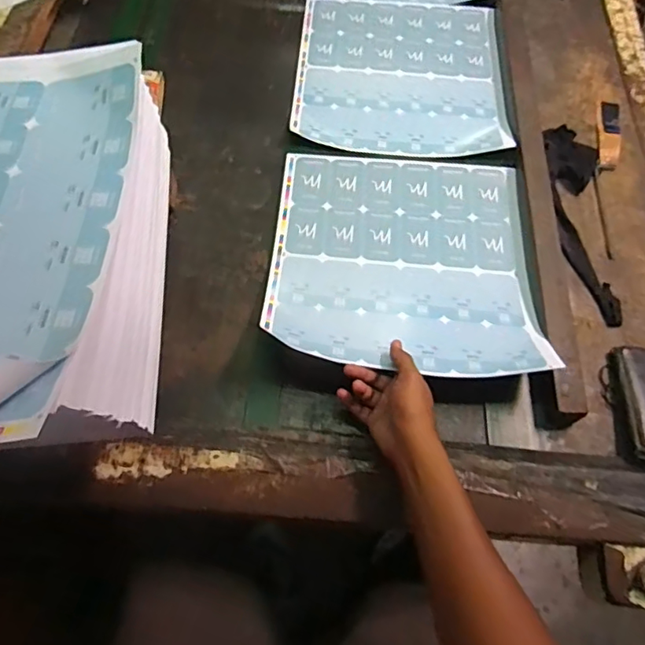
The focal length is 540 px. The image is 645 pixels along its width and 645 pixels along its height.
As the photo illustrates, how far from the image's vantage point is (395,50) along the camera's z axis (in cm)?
98.5

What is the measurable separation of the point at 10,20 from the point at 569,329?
95.9cm

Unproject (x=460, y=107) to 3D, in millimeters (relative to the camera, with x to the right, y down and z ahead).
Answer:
(236, -367, 928)

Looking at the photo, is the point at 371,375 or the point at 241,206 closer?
the point at 371,375

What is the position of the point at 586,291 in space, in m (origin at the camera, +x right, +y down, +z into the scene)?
(0.364, -0.043, 0.750)

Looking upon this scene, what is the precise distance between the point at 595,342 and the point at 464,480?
0.896 ft

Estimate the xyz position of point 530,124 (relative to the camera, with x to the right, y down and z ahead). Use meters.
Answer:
(0.325, -0.309, 0.849)

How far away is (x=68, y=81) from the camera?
1.613 feet

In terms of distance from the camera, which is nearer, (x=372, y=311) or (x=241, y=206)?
(x=372, y=311)

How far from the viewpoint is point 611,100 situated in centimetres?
95.1

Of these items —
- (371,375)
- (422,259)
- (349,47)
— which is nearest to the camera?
(371,375)

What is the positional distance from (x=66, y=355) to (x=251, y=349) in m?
0.351

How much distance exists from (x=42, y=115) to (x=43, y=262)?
0.159 metres

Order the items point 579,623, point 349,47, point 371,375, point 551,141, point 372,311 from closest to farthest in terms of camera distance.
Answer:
point 371,375 < point 372,311 < point 551,141 < point 349,47 < point 579,623

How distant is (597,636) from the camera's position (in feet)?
4.037

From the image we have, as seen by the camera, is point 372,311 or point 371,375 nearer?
point 371,375

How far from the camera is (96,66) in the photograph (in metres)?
0.494

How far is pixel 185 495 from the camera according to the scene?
610 mm

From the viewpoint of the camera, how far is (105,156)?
1.506ft

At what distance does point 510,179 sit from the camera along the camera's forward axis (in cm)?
84.6

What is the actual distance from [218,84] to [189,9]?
0.631ft

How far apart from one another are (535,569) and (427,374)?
0.986 metres

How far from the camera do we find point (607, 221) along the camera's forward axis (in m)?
0.822
